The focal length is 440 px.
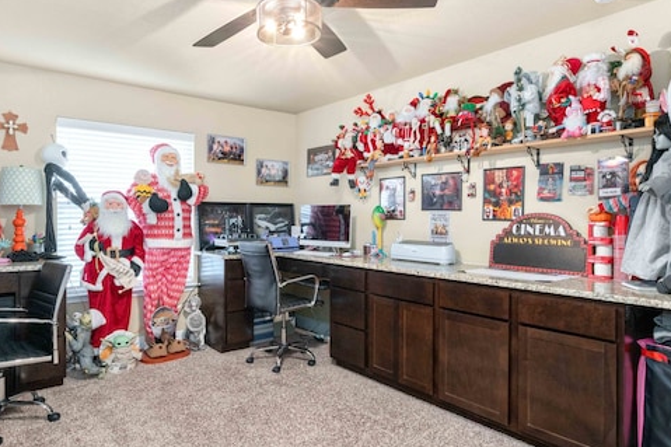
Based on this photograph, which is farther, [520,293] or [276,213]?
[276,213]

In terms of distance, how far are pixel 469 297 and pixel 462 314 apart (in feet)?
0.37

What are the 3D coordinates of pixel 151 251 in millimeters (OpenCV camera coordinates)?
(-1504, 228, 3520)

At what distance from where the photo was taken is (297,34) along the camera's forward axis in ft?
6.40

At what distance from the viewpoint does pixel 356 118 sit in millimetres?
4041

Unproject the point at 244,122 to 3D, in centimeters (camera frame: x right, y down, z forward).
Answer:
(-93, -102, 439)

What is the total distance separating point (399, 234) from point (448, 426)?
5.17 feet

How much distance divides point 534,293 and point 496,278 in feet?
0.70

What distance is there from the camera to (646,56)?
7.54 ft

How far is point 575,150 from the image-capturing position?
8.80 ft

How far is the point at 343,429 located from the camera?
7.93ft

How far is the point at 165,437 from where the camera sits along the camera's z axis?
2.27 metres

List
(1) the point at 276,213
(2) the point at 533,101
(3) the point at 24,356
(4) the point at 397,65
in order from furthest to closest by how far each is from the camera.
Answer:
(1) the point at 276,213, (4) the point at 397,65, (2) the point at 533,101, (3) the point at 24,356

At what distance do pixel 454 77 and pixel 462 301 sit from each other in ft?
5.57

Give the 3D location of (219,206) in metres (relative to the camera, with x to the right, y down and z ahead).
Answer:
(-1.10, -0.16, 4.07)

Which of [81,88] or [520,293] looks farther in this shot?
[81,88]

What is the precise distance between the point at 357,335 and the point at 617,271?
164 centimetres

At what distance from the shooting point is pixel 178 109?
13.0 feet

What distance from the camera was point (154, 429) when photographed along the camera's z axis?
2354 millimetres

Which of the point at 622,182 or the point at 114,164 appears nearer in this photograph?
the point at 622,182

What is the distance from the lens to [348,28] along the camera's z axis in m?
2.62

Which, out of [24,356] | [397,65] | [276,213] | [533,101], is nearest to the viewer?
[24,356]

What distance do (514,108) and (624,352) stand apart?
4.91 ft
